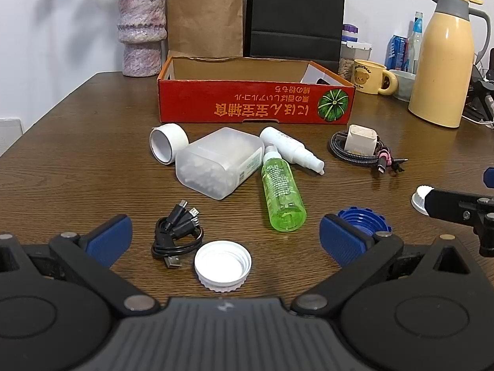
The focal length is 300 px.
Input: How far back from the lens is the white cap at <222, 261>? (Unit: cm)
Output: 20.3 centimetres.
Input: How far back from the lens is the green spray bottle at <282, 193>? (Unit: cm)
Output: 25.5 centimetres.
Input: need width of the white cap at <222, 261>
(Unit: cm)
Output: 4.1 centimetres.
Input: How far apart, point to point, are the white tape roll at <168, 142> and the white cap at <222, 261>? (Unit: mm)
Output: 177 millimetres.
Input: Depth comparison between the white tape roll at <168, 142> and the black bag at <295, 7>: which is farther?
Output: The black bag.
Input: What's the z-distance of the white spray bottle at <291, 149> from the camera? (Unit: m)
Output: 0.349 metres.
